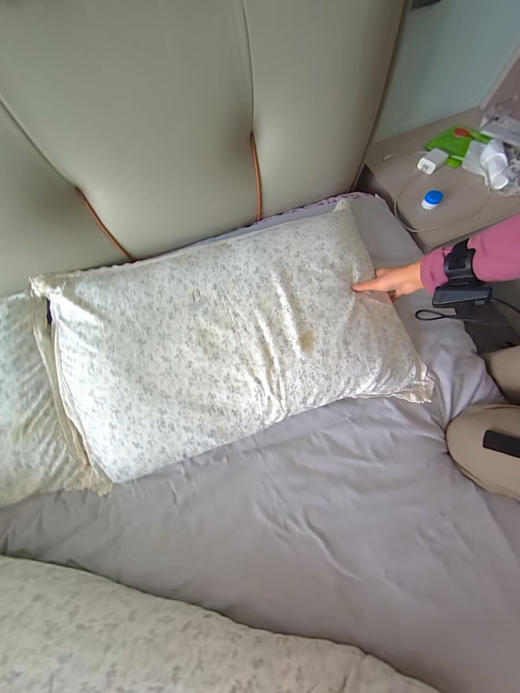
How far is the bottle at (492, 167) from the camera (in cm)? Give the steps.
Edge pixels: (487, 143), (502, 188)
Real size ≈ 14.1 cm
Size in pixels = √((502 − 487)² + (188 − 143)²) = 47 px
Focal length ≈ 230 px
Depth = focal length × real size ÷ size in pixels = 230 × 14.1 ÷ 47 = 69.0 cm
